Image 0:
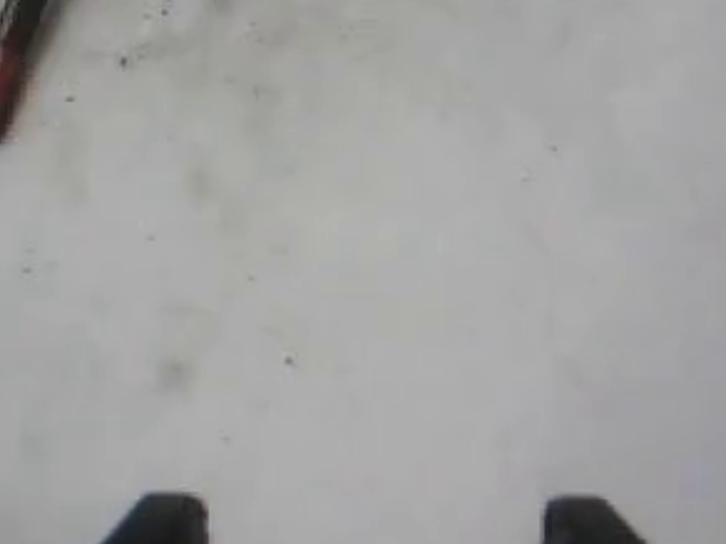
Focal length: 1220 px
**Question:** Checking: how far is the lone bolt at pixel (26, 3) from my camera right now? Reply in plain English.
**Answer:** 31.9 cm from the camera.

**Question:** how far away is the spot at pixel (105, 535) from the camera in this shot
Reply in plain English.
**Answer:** Roughly 29.0 cm from the viewpoint.

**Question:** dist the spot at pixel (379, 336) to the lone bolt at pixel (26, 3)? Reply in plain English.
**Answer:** 14.0 cm or so.

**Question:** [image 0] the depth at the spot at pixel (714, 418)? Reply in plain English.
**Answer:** Estimated at 21.0 cm.

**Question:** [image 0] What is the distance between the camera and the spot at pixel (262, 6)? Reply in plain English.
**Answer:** I'd estimate 27.8 cm.

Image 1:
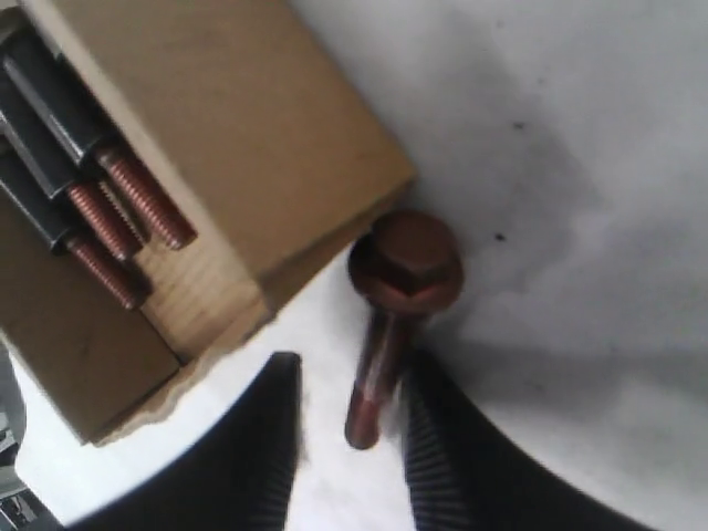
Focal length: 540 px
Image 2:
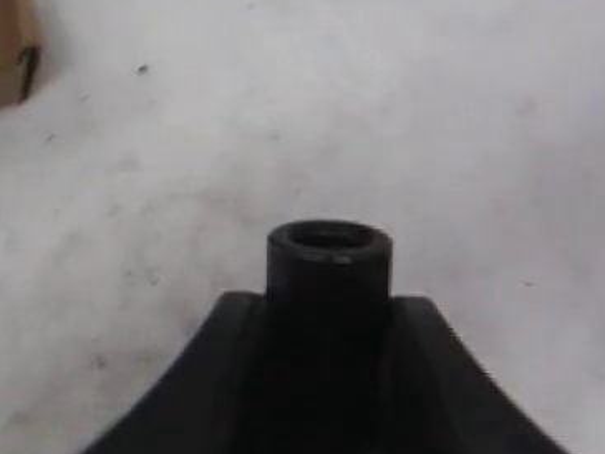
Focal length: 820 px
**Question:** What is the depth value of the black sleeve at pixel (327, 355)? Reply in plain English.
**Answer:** Approximately 11.1 cm.

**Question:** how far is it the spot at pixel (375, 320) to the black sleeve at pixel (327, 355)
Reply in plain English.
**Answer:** I'd say 0.8 cm.

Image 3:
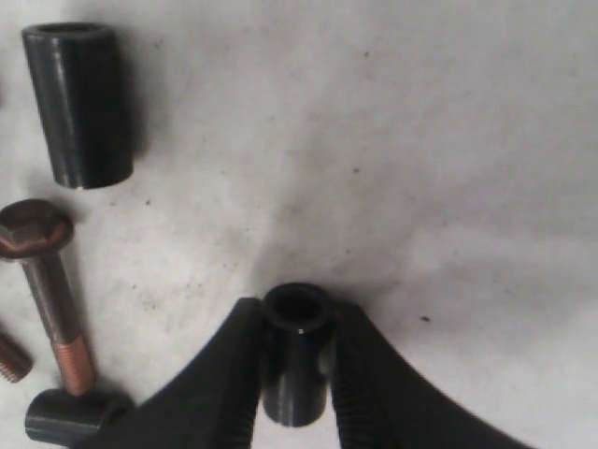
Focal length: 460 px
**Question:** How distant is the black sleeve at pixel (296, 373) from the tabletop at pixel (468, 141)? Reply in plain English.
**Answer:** Roughly 6.5 cm in a straight line.

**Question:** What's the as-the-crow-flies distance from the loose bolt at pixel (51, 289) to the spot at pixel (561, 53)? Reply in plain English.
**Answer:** Around 14.0 cm, point to point.

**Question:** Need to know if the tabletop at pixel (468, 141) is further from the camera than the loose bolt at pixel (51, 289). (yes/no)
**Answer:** No

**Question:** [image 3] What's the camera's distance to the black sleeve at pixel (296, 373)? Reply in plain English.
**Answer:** Around 10.9 cm.

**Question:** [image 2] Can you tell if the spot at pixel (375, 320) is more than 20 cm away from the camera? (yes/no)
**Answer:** No

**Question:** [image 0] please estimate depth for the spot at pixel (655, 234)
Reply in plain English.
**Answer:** Somewhere near 21.9 cm.

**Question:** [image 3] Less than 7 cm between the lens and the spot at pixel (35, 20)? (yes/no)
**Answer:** No

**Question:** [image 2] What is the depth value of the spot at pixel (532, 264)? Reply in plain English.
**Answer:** The spot at pixel (532, 264) sits about 39.1 cm away.

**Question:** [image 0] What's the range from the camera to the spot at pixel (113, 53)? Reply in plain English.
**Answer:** The depth is 30.4 cm.

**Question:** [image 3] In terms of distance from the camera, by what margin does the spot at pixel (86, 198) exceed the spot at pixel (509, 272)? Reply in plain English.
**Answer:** The spot at pixel (86, 198) sits 2.5 cm further back.

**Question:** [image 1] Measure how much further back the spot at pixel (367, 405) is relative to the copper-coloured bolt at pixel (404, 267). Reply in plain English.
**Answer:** By about 3.1 cm.

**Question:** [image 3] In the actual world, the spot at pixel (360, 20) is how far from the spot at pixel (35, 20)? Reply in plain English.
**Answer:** My estimate is 7.7 cm.

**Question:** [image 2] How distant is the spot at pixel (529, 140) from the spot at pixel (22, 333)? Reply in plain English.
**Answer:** ~25.5 cm

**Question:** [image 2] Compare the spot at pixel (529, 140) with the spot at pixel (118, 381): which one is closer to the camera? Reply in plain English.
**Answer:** The spot at pixel (118, 381), it seems.

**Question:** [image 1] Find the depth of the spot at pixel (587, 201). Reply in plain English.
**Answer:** Roughly 8.2 cm.

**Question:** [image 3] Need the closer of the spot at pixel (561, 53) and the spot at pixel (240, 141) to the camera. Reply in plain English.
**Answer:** Looks like the spot at pixel (561, 53).

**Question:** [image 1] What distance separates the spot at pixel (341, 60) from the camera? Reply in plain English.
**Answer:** About 9.8 cm.

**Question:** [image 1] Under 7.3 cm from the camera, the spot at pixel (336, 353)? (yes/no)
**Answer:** No

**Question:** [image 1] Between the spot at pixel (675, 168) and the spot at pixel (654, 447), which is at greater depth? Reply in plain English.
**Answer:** I'd go with the spot at pixel (654, 447).

